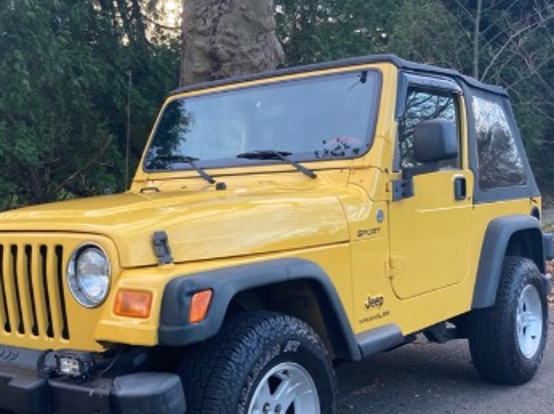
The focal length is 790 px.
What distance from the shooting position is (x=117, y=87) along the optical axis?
36.6ft

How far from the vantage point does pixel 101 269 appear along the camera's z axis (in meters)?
2.98

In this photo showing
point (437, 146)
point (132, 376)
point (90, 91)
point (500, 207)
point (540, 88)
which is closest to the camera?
point (132, 376)

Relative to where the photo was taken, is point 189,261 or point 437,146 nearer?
point 189,261

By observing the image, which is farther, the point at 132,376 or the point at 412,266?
the point at 412,266

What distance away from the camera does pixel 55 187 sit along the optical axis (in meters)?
10.9

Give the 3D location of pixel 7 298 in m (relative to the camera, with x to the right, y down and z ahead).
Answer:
(-1.13, 0.38, 3.22)

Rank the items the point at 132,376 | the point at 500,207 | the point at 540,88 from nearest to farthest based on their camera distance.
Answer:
the point at 132,376, the point at 500,207, the point at 540,88

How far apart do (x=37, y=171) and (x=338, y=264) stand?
311 inches

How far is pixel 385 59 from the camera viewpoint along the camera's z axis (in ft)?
14.2

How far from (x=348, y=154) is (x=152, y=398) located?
6.13ft

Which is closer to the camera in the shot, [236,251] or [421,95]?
[236,251]

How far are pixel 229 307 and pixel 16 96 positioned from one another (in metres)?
6.74

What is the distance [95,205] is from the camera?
3.74 meters

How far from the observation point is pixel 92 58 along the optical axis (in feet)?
34.9

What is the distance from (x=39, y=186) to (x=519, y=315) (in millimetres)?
7355

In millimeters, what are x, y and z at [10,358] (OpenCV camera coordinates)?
(-1097, 626, 3155)

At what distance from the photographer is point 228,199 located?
3680mm

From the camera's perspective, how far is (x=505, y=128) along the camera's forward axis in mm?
5768

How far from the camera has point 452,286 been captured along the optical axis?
4.74 metres

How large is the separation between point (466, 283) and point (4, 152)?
6642mm

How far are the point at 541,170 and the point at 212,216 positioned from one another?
20.9 meters

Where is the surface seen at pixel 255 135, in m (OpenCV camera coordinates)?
(-0.12, -0.41, 4.47)
